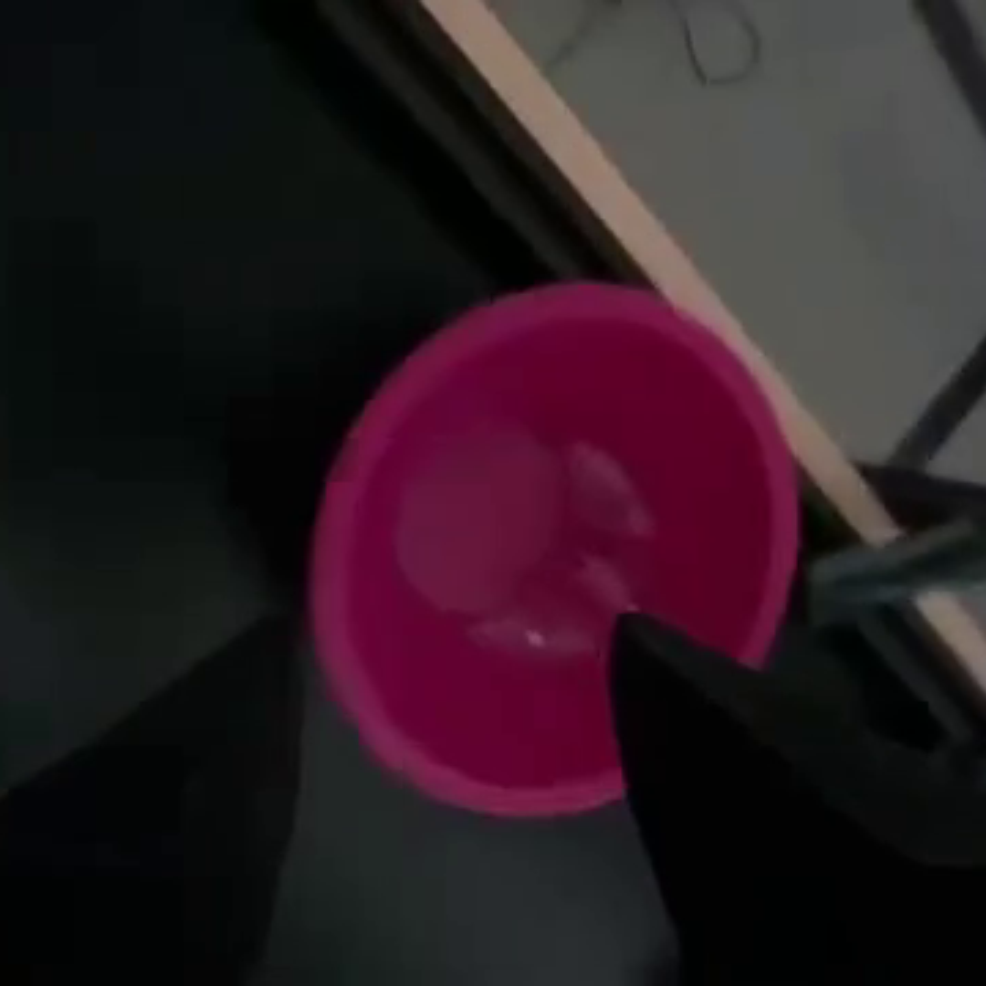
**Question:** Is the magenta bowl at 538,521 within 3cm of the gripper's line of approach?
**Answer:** nope

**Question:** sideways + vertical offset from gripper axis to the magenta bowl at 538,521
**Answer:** 3.3cm to the right and 3.0cm down

